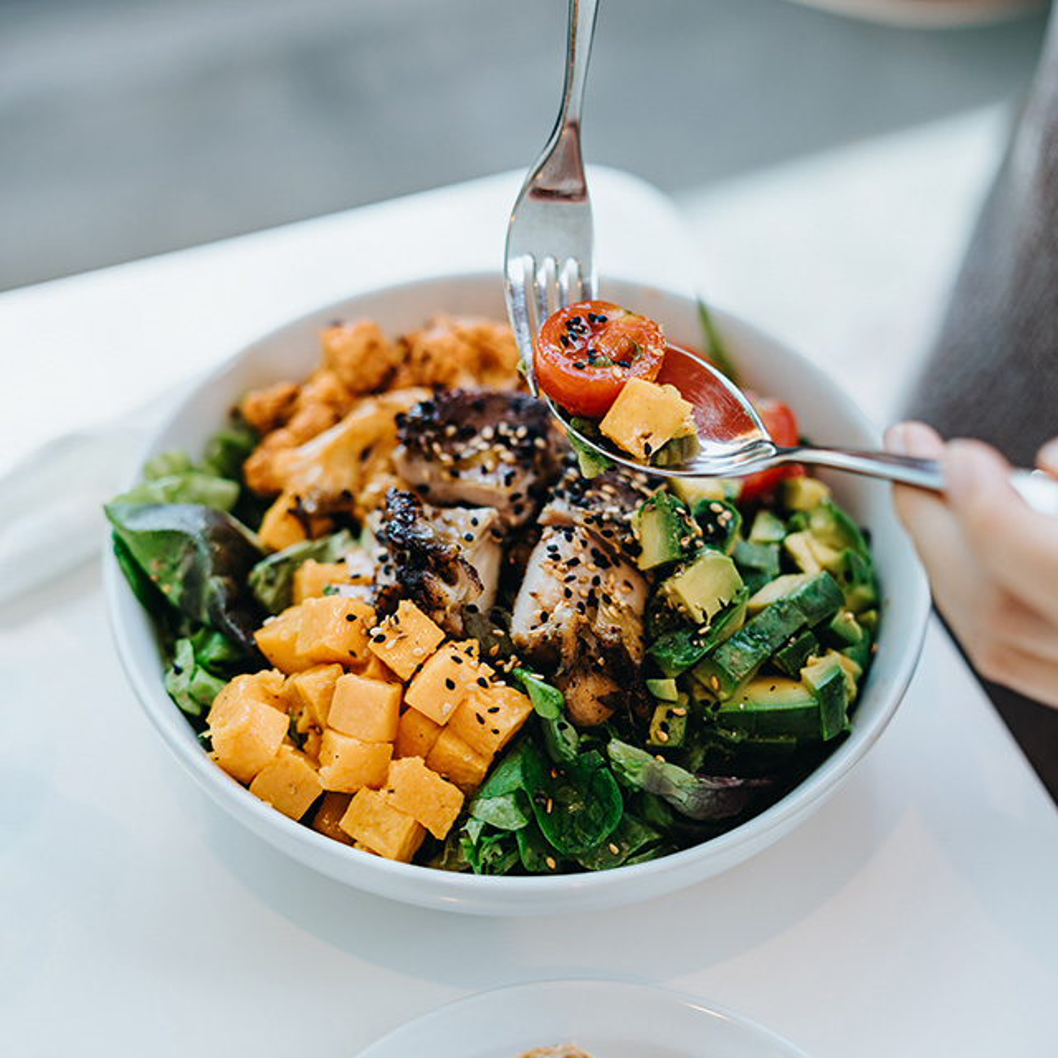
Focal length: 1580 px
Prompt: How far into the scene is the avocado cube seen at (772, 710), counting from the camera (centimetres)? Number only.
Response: 38.2

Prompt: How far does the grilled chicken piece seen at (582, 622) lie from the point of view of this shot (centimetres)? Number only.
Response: 39.5

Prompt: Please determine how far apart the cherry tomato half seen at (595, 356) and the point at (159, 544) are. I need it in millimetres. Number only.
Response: 126

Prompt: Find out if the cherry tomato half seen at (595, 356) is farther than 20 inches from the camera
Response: no

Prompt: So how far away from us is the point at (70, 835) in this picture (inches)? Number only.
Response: 15.7

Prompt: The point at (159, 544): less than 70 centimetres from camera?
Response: yes

